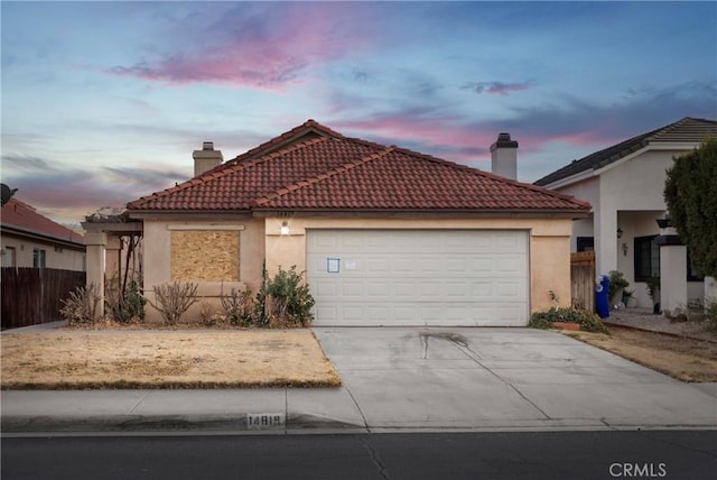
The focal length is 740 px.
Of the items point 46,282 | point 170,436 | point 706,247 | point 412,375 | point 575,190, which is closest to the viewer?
point 170,436

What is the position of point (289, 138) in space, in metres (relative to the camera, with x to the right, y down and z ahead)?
(-2.14, -3.15, 22.86)

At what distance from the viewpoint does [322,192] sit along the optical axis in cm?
1816

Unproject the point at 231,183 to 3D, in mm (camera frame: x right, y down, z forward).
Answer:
(-3345, -1488, 19375)

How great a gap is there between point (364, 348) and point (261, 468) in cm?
718

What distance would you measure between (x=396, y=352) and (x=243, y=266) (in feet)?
19.2

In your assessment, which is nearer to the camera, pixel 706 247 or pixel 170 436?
pixel 170 436

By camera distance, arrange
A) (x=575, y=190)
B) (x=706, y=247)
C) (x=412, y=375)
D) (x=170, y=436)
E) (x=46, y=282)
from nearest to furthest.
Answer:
1. (x=170, y=436)
2. (x=412, y=375)
3. (x=706, y=247)
4. (x=46, y=282)
5. (x=575, y=190)

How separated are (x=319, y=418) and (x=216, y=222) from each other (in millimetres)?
9989

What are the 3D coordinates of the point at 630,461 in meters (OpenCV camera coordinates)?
(2.78, 2.27, 7.55)

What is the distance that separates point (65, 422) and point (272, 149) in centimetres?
1494

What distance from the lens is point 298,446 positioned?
8.00 meters

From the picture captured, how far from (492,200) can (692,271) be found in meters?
7.57

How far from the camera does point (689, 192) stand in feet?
55.4

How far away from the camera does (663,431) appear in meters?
9.06

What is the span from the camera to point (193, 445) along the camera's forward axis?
26.3ft

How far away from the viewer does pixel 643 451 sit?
26.2 feet

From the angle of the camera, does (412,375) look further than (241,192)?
No

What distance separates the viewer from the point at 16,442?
810 cm

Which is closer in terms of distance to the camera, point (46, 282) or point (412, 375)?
point (412, 375)

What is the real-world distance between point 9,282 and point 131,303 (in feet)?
13.2

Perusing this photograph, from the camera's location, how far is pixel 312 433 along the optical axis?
28.6ft

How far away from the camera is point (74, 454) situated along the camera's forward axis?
24.7 feet
